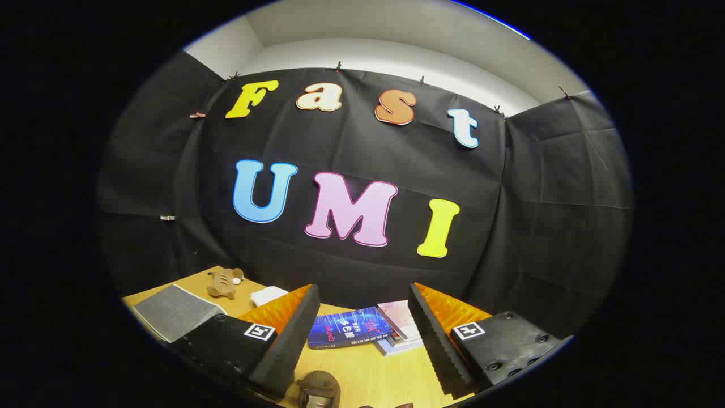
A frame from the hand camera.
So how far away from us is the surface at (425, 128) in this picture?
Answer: Roughly 78.1 cm.
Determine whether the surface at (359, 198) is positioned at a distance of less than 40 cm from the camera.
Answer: No.
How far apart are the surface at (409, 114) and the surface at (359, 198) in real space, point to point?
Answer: Roughly 53.7 cm.
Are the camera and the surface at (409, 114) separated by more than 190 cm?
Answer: No.
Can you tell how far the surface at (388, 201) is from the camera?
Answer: Roughly 77.5 cm.
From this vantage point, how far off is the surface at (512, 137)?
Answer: Roughly 76.4 cm.
